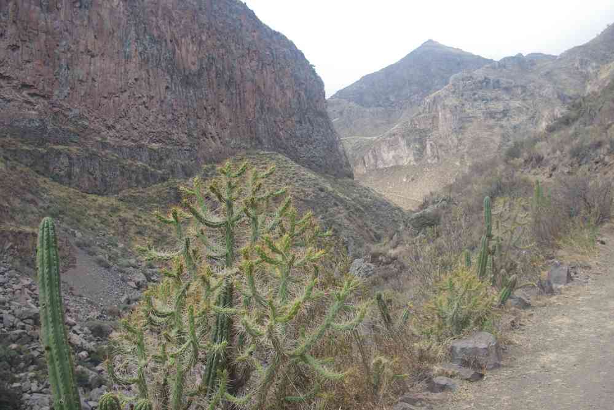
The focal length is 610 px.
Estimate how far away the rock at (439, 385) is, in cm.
535.0
